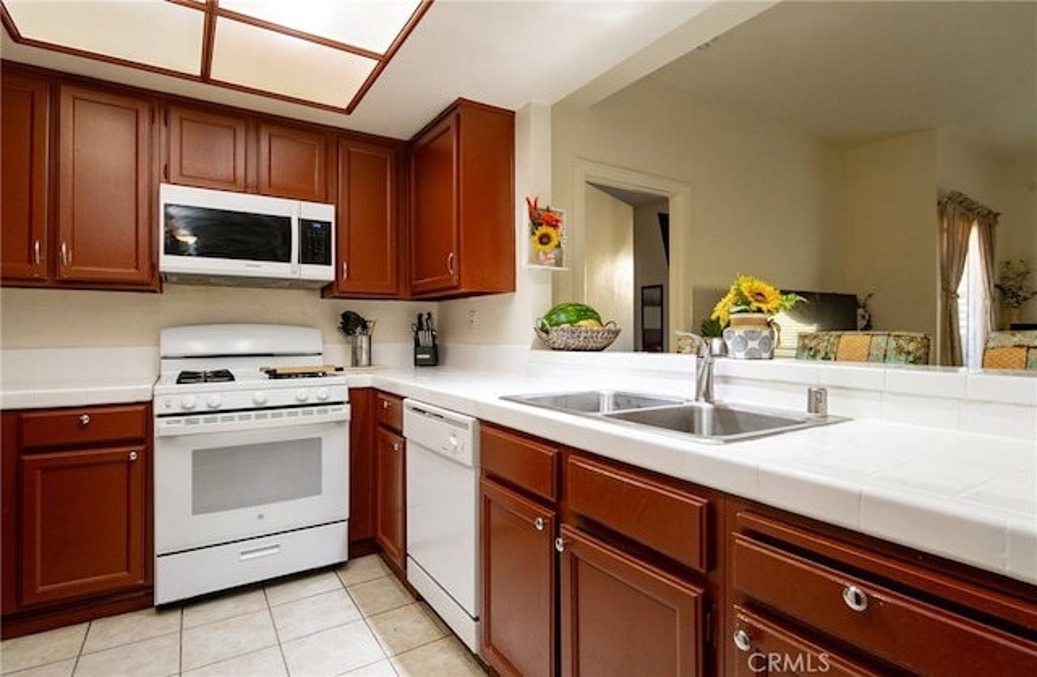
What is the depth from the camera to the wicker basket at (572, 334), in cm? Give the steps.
Opposite edges: (536, 335), (620, 332)
True size across the line of sight ≈ 36.2 cm
Apparent size = sqrt((620 - 536)^2 + (335 - 332)^2) = 84 px
Focal length ≈ 540 px
Distance from the camera = focal length * true size / apparent size = 540 * 36.2 / 84 = 232.7 cm
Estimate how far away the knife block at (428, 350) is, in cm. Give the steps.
Opposite edges: (426, 329), (426, 366)
True size across the line of sight ≈ 21.6 cm
Apparent size = 366 - 329 = 37 px
Distance from the camera = focal length * true size / apparent size = 540 * 21.6 / 37 = 315.2 cm
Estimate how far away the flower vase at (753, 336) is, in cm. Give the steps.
Opposite edges: (723, 336), (776, 336)
True size across the line of sight ≈ 16.1 cm
Apparent size = 776 - 723 = 53 px
Distance from the camera = focal length * true size / apparent size = 540 * 16.1 / 53 = 164.0 cm
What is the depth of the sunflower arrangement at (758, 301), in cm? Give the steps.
Opposite edges: (710, 319), (803, 297)
True size across the line of sight ≈ 30.0 cm
Apparent size = sqrt((803 - 710)^2 + (319 - 297)^2) = 96 px
Distance from the camera = focal length * true size / apparent size = 540 * 30.0 / 96 = 168.8 cm
